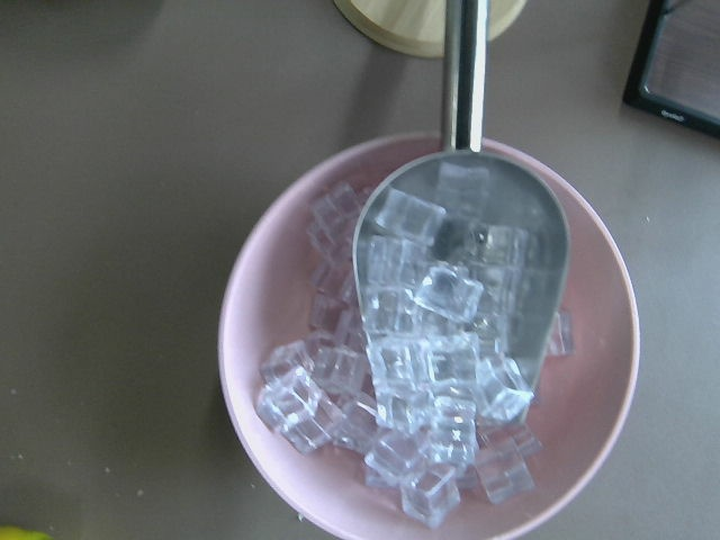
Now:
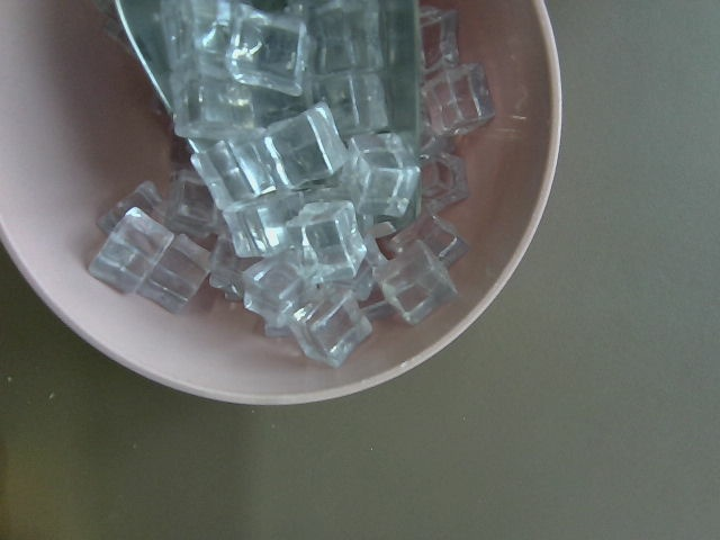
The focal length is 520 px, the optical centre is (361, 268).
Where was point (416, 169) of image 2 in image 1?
[530, 393]
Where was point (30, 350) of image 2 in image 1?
[136, 448]
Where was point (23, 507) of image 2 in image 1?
out of view
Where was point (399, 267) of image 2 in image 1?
[490, 455]
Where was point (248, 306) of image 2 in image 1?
[367, 461]
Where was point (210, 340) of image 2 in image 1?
[328, 482]
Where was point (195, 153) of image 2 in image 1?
[368, 344]
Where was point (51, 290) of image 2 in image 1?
[245, 428]
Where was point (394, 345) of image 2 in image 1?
[480, 519]
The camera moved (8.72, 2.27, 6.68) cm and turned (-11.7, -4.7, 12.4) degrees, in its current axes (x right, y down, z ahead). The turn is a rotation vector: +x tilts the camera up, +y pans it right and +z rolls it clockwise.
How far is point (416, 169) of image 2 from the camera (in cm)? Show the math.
In image 1: (530, 393)
Lens distortion: small
Without the rotation = (530, 393) rotated by (11.7, 4.7, -12.4) degrees = (586, 244)
Parallax in x = 586 − 416 = 170 px
Pixels from centre = 586 − 361 = 225 px
Depth = (focal length × move right − pixels from centre × move ahead) ÷ parallax = (520 × 8.72 − 225 × 6.68) ÷ 170 = (4534.4 − 1503) ÷ 170 = 3031.4 ÷ 170 = 17.8 cm
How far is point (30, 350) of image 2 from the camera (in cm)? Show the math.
In image 1: (136, 448)
Lens distortion: small
Without the rotation = (136, 448) rotated by (11.7, 4.7, -12.4) degrees = (224, 368)
Parallax in x = 224 − 30 = 194 px
Pixels from centre = 224 − 361 = -137 px
Depth = (focal length × move right − pixels from centre × move ahead) ÷ parallax = (520 × 8.72 − (-137) × 6.68) ÷ 194 = (4534.4 − (-915.16)) ÷ 194 = 5449.56 ÷ 194 = 28.1 cm
